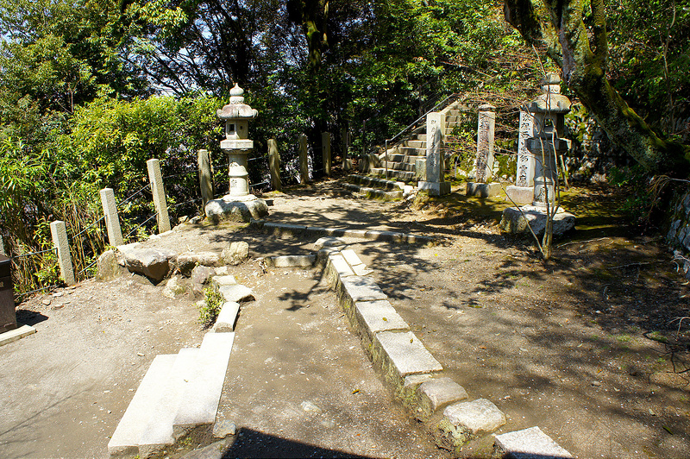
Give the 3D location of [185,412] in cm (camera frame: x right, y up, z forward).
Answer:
(-118, -136, 317)

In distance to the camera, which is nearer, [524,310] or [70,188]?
[524,310]

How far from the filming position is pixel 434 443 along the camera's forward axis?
2875 mm

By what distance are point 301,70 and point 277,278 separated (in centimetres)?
976

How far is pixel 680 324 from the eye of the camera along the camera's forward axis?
3.79 metres

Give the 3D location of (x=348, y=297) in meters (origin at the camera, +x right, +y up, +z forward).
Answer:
(0.05, -0.79, 5.00)

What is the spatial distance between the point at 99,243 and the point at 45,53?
6765 mm

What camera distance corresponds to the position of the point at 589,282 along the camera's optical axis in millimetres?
4906

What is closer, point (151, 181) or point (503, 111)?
point (151, 181)

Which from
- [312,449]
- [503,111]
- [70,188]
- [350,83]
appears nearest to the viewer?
[312,449]

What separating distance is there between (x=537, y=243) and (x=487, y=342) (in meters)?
2.13

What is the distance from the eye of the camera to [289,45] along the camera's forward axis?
16.4 metres

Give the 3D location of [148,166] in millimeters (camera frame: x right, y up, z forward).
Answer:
(-3932, 1270, 8547)

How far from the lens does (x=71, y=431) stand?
11.7ft

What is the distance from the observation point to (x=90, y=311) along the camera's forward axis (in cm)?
594

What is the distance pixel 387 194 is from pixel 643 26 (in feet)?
20.2

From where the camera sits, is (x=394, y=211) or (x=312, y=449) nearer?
(x=312, y=449)

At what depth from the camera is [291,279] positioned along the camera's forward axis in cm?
637

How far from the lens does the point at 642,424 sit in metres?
2.74

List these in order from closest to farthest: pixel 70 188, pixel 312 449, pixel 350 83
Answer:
pixel 312 449 → pixel 70 188 → pixel 350 83

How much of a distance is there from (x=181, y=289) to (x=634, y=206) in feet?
22.0

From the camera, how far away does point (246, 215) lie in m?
8.87

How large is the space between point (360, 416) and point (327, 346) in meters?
1.23
